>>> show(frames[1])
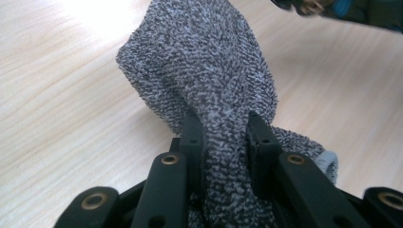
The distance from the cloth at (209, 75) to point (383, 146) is 20.4 cm.
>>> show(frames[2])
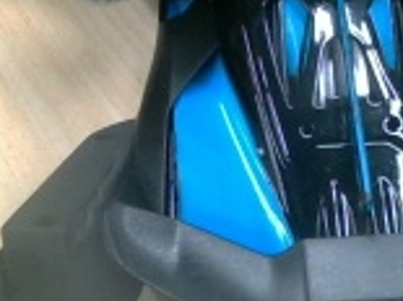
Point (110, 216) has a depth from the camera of 6.9 cm.
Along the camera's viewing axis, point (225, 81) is 8.8 cm out.
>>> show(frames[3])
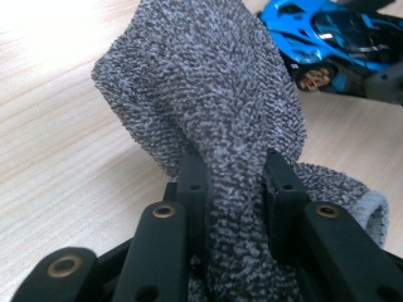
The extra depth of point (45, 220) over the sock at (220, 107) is 6.2 cm.
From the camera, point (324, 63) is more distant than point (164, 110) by 5.3 cm.
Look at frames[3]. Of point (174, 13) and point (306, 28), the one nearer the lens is point (174, 13).
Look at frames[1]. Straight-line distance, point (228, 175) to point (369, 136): 19.4 cm.
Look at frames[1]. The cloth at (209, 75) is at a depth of 9.1 cm.
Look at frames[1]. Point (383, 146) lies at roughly 19.4 cm from the camera.
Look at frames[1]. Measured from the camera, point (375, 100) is 21.6 cm away.
